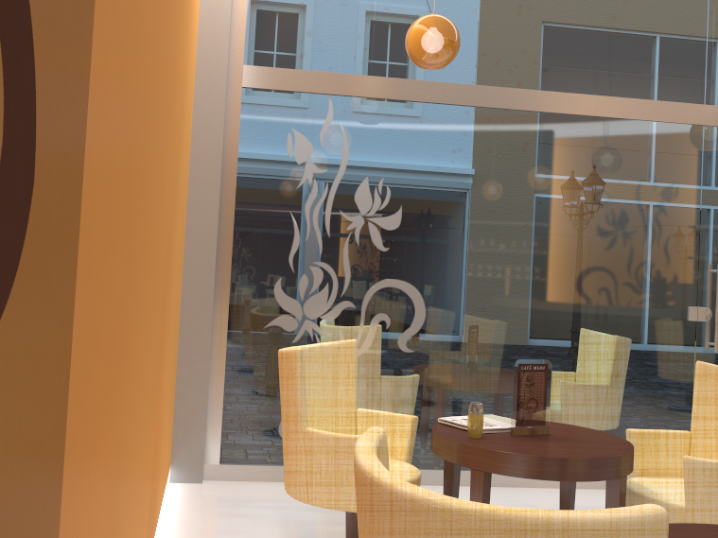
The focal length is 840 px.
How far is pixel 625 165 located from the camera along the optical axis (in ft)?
18.9

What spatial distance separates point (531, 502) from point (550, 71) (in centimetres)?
281

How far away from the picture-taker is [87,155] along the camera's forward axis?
1.24 metres

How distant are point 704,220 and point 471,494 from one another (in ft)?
10.8

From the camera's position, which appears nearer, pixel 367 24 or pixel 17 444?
pixel 17 444

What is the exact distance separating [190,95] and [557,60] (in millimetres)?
2518

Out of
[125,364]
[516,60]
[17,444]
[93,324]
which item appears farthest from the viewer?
[516,60]

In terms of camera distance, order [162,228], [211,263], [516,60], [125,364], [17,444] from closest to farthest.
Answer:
[17,444]
[125,364]
[162,228]
[211,263]
[516,60]

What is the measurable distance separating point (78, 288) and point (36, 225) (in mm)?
330

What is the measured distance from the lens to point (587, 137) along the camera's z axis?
18.7 feet

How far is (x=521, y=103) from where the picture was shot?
18.4 feet

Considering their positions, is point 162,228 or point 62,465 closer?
point 62,465

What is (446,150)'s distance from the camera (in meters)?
5.54

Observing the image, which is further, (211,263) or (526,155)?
(526,155)

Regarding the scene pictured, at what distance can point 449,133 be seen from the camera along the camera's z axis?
5.54 m

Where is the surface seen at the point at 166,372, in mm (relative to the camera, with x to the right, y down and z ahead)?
(-907, 484, 3930)

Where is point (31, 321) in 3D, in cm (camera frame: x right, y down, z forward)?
(-37, 6, 93)

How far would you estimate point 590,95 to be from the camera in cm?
570

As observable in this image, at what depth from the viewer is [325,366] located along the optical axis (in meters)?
4.19

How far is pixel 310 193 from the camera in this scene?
5391mm

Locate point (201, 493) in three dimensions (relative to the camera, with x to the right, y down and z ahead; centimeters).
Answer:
(-93, 133, 499)

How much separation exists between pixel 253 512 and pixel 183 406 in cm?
87

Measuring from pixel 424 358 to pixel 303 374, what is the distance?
200 cm
